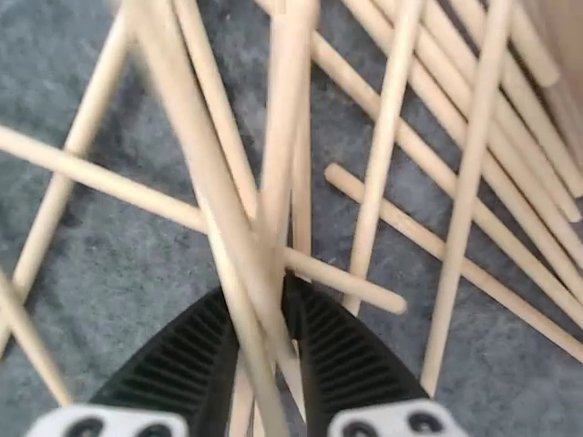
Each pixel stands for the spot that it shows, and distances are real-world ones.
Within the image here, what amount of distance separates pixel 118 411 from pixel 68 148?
7.4cm

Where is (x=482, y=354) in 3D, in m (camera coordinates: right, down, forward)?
(0.068, 0.051, 0.154)

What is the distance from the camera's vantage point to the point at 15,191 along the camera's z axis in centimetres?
12.1

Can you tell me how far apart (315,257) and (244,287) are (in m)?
0.03

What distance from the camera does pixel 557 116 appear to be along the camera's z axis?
0.12 meters

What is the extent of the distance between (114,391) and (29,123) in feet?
0.26

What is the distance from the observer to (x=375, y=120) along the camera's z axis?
0.12 m

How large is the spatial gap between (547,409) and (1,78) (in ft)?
0.72

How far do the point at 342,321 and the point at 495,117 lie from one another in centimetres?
7.1

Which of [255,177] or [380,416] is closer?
[380,416]

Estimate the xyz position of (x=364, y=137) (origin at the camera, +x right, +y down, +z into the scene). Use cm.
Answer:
(1.9, -2.4, 12.2)

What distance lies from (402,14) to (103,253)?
0.368 feet

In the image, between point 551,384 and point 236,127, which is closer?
point 236,127

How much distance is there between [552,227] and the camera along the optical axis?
0.13 meters

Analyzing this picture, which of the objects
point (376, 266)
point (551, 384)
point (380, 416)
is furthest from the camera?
point (551, 384)

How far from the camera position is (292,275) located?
5.06 inches

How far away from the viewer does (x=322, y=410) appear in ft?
0.26

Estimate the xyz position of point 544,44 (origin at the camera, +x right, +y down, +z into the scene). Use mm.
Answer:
(65, -46, 109)

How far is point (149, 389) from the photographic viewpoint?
82 mm

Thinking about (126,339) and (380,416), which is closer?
(380,416)

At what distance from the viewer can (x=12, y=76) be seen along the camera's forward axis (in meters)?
0.11

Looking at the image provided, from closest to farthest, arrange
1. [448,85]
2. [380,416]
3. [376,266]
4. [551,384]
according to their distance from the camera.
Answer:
[380,416] → [448,85] → [376,266] → [551,384]

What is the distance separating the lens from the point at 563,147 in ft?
0.41
